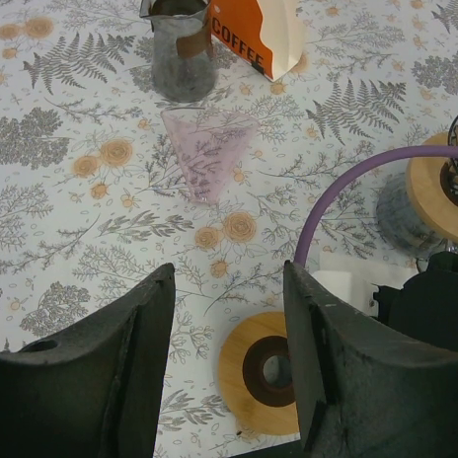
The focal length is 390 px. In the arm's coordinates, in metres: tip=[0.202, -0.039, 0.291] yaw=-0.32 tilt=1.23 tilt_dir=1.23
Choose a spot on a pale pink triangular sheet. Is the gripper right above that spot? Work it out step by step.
Pale pink triangular sheet: pixel (210, 137)
Where the gripper would land: (220, 336)
Gap right in the image ≈ -0.014 m
Gap up in the image ≈ 0.245 m
Image right, in the arm's axes = (cos(yaw), sin(yaw)) = (cos(-0.32), sin(-0.32)) = (0.949, -0.315)
Image up, in the arm's axes = (-sin(yaw), cos(yaw)) = (0.315, 0.949)
Move = gap right · image right + gap up · image up = -0.014 · (0.949, -0.315) + 0.245 · (0.315, 0.949) = (0.064, 0.237) m
New position = tip + move = (0.202, -0.039) + (0.064, 0.237) = (0.266, 0.198) m
Length of the move = √(0.064² + 0.237²) = 0.245 m
Lined up (within 0.02 m)? 0.245 ≥ 0.02, so no
